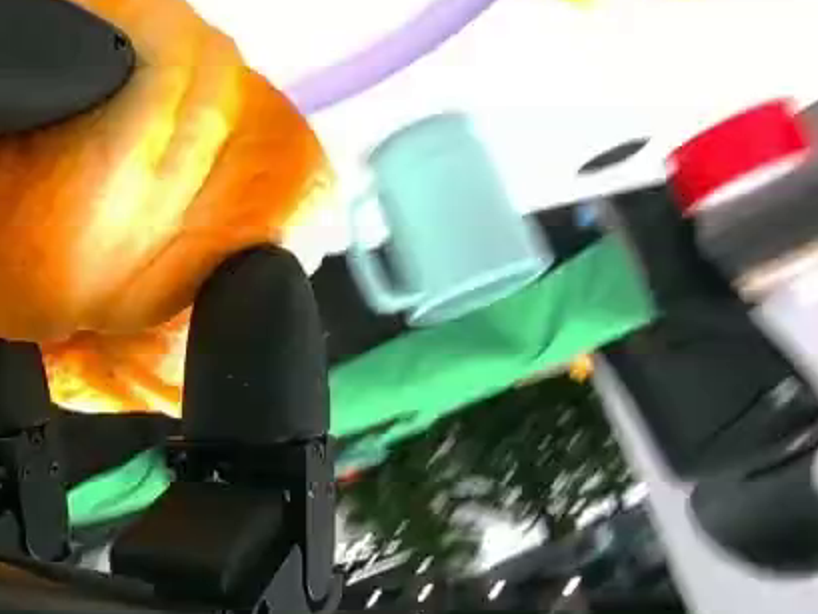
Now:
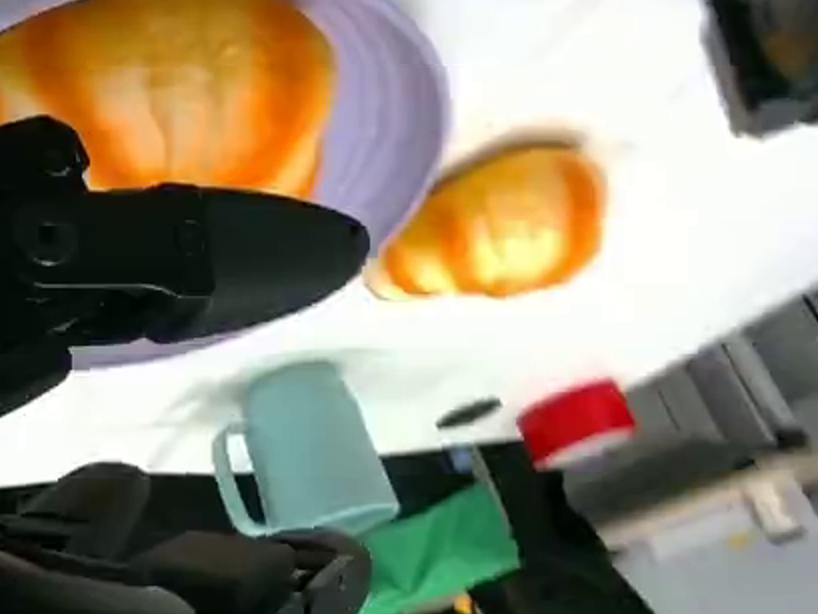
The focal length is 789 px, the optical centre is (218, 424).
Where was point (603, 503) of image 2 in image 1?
[742, 248]
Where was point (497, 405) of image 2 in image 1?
[648, 144]
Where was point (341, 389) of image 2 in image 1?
[473, 142]
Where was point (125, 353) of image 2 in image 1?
hidden
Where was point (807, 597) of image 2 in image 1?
out of view
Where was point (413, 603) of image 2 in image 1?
[530, 368]
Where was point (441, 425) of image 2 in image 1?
[586, 170]
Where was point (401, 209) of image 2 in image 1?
out of view
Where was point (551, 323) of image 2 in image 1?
[726, 32]
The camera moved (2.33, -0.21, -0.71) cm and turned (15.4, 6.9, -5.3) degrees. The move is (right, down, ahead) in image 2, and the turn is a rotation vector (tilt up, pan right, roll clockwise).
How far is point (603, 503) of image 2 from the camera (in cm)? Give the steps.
Match in image 1: (742, 248)
Lens distortion: small
Without the rotation = (742, 248) rotated by (-15.4, -6.9, 5.3) degrees = (611, 508)
Parallax in x = 611 − 603 = 8 px, too small to triangulate
Depth ≈ 175.1 cm
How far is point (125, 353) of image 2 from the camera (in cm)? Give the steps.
Match in image 1: hidden, so can't triangulate
Depth ≈ 34.1 cm
